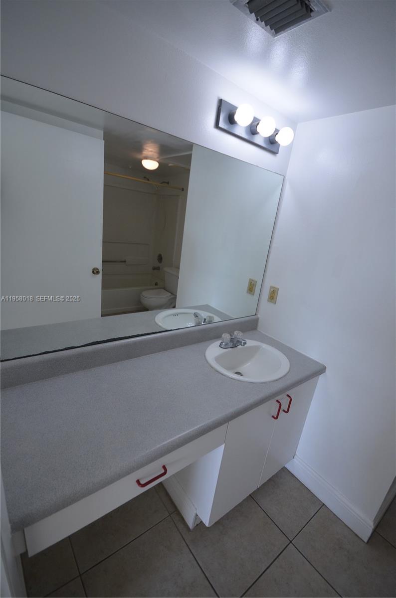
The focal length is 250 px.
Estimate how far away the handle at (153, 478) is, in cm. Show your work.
Endpoints: (137, 486), (167, 469)
Actual span ≈ 11.2 cm
Span in the image = √((167 − 137)² + (486 − 469)²) = 34 px
Distance = focal length × actual span / span in the image = 250 × 11.2 / 34 = 82.4 cm
